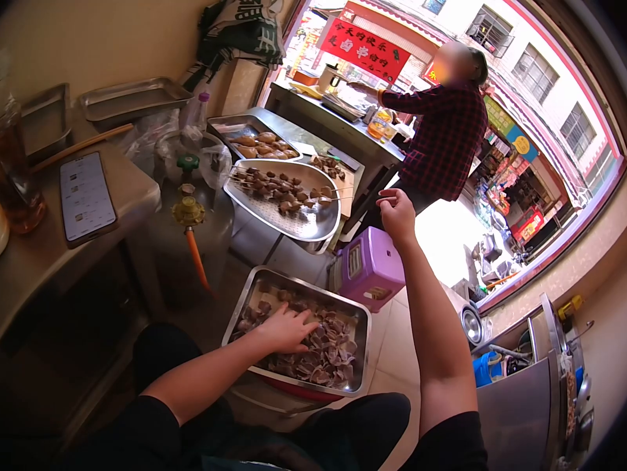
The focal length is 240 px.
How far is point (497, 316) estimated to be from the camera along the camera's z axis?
5.242 ft

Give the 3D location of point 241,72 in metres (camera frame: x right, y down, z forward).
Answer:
(-0.381, -0.890, 1.054)

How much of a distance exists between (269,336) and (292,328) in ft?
0.203

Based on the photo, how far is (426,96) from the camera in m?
0.829

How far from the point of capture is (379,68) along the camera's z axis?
65.38 inches

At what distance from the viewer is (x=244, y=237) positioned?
134.1 cm

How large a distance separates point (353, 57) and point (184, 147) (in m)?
1.865

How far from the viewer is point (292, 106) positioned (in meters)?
1.308

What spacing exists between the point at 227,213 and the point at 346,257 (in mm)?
720

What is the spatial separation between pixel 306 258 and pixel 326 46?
6.481 feet

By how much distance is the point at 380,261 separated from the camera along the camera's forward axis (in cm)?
110.1

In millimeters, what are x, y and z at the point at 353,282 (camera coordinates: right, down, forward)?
(191, 224, 1125)

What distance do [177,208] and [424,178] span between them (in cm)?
99.0

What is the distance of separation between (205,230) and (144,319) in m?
0.368

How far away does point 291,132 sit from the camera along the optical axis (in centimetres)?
113.8

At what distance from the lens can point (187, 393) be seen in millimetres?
269

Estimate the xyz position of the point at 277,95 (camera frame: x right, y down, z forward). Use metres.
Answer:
(-0.205, -0.842, 1.267)

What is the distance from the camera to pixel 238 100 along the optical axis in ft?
4.090
